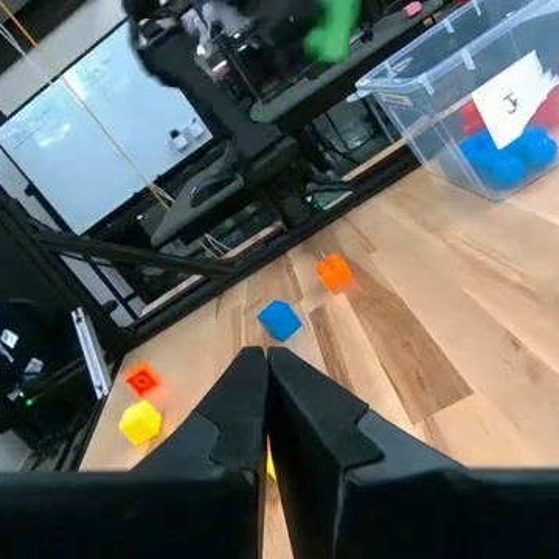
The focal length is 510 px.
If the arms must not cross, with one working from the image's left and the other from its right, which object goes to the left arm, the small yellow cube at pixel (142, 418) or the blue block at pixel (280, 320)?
the small yellow cube
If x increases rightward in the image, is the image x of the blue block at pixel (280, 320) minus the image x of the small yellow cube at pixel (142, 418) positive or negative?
positive
